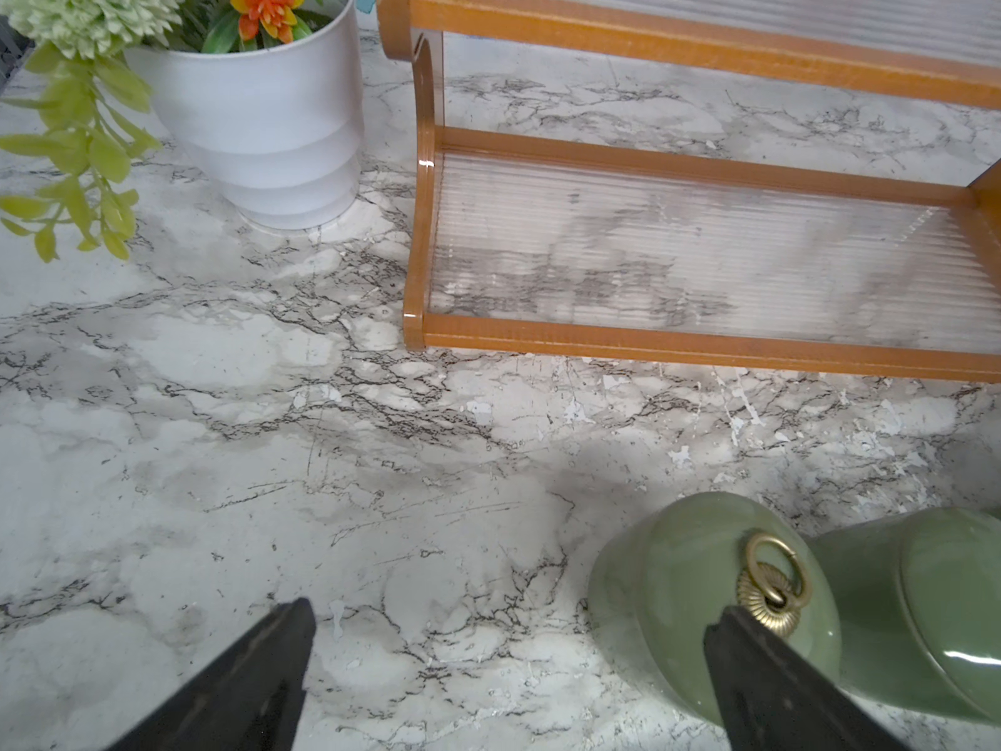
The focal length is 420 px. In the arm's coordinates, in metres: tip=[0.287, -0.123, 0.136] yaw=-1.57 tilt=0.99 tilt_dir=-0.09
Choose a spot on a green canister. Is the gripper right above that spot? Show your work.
Green canister: at (970, 629)
Spot straight below the gripper: (470, 630)
Offset right in the image ≈ 0.179 m
Offset up in the image ≈ -0.001 m
Image right, in the arm's axes = (cos(yaw), sin(yaw)) = (cos(-1.57), sin(-1.57)) = (0.001, -1.000)
Image up, in the arm's axes = (-sin(yaw), cos(yaw)) = (1.000, 0.001)
Move = offset right × image right + offset up × image up = 0.179 × (0.001, -1.000) + (-0.001) × (1.000, 0.001) = (-0.001, -0.179) m
Goal = tip + move = (0.287, -0.123) + (-0.001, -0.179) = (0.286, -0.302) m
Length of the move = √((-0.001)² + (-0.179)²) = 0.179 m
Lined up (within 0.02 m)? 0.179 ≥ 0.02, so no
